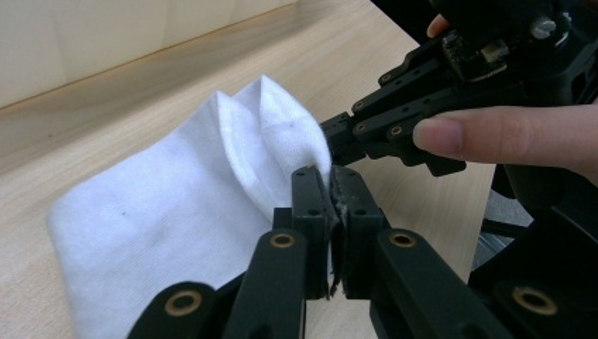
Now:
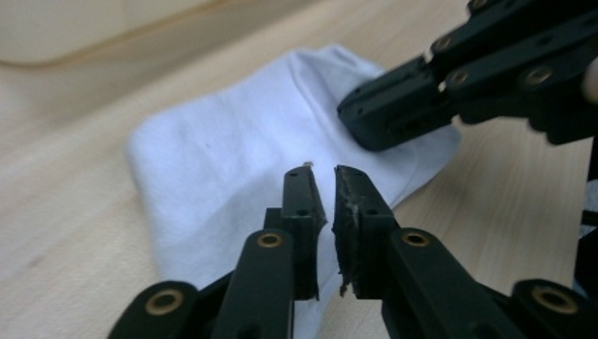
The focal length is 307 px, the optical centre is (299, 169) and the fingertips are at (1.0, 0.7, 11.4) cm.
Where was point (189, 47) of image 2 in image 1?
[131, 95]
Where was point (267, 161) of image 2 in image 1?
[193, 217]
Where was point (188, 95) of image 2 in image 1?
[127, 145]
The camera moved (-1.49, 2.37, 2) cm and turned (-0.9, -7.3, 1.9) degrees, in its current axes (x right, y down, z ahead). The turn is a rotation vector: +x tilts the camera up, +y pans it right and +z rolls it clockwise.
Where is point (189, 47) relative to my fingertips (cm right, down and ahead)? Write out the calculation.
In image 1: (131, 95)
Lens distortion: small
With the camera's turn undone = (131, 95) rotated by (0.9, 7.3, -1.9) degrees = (176, 99)
Parallax in y = 99 - 47 = 52 px
Pixels from centre = 99 - 169 = -70 px
Depth = (focal length * move down - pixels from centre * move ahead) / parallax = (307 * 2.37 - (-70) * 2) / 52 = (727.59 - (-140)) / 52 = 867.59 / 52 = 16.7 cm
Right of the camera = (x - centre x) * depth / focal length = (189 - 299) * 16.7 / 307 = -6.0 cm
Down from the camera = (y - centre y) * depth / focal length = (47 - 169) * 16.7 / 307 = -6.6 cm
Offset = (right, down, depth) - fingertips = (-6.0, -6.6, 16.7) - (1.0, 0.7, 11.4) = (-7.0, -7.3, 5.3) cm
Would closing now pinch that exact spot? no
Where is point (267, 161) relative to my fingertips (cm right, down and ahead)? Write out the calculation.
In image 1: (193, 217)
Lens distortion: small
With the camera's turn undone = (193, 217) rotated by (0.9, 7.3, -1.9) degrees = (237, 213)
Parallax in y = 213 - 161 = 52 px
Pixels from centre = 213 - 169 = 44 px
Depth = (focal length * move down - pixels from centre * move ahead) / parallax = (307 * 2.37 - 44 * 2) / 52 = (727.59 - 88) / 52 = 639.59 / 52 = 12.3 cm
Right of the camera = (x - centre x) * depth / focal length = (267 - 299) * 12.3 / 307 = -1.3 cm
Down from the camera = (y - centre y) * depth / focal length = (161 - 169) * 12.3 / 307 = -0.3 cm
Offset = (right, down, depth) - fingertips = (-1.3, -0.3, 12.3) - (1.0, 0.7, 11.4) = (-2.3, -1.0, 0.9) cm
Would closing now pinch that exact spot? maybe
